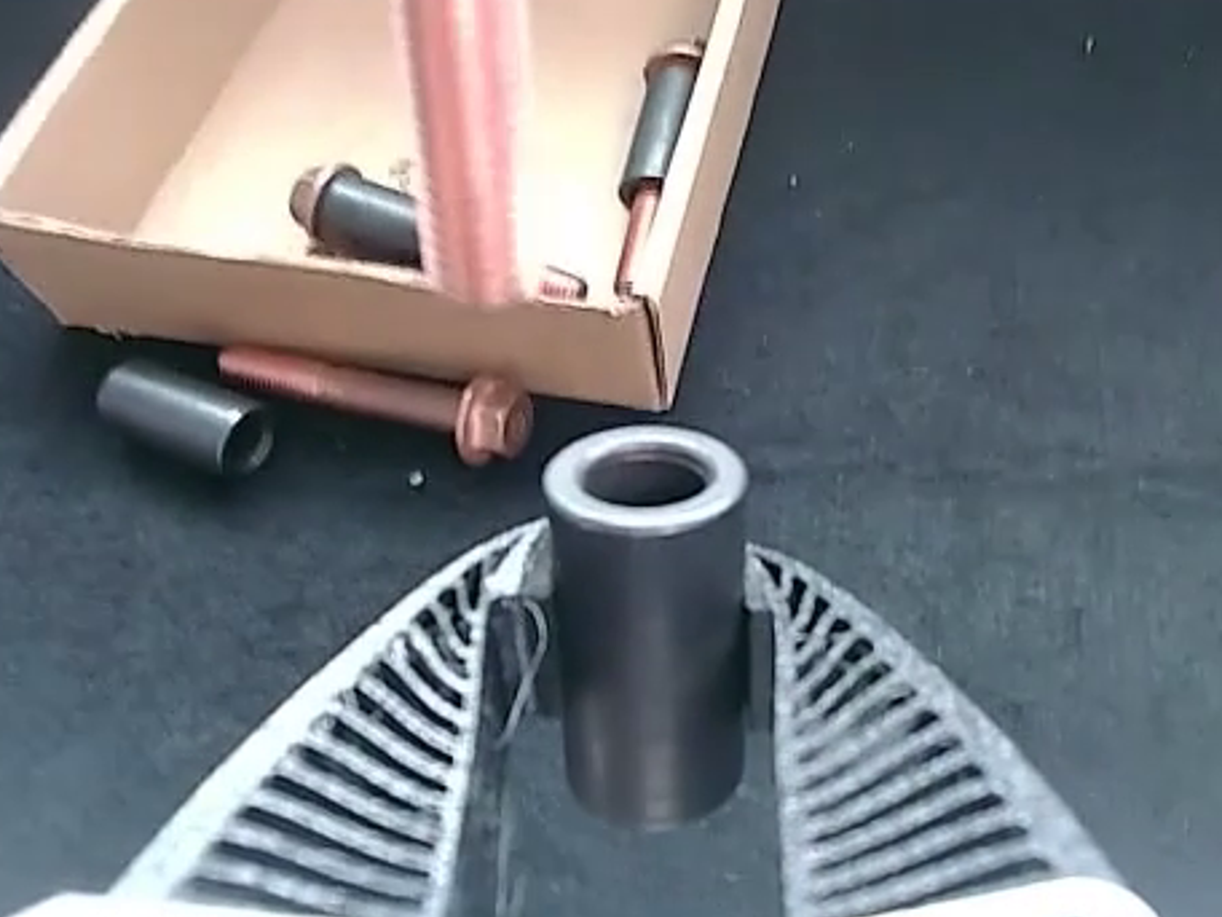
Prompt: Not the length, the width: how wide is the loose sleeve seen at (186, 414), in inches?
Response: 0.7in.

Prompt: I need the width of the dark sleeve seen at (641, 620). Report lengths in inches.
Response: 0.8in.

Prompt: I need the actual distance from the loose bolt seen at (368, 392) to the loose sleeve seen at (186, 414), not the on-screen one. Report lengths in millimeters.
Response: 38mm.

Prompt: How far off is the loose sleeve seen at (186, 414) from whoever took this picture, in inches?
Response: 10.2in.

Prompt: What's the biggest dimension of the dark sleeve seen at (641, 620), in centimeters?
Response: 4.2cm.

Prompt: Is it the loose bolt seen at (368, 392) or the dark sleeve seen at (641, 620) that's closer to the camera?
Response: The dark sleeve.

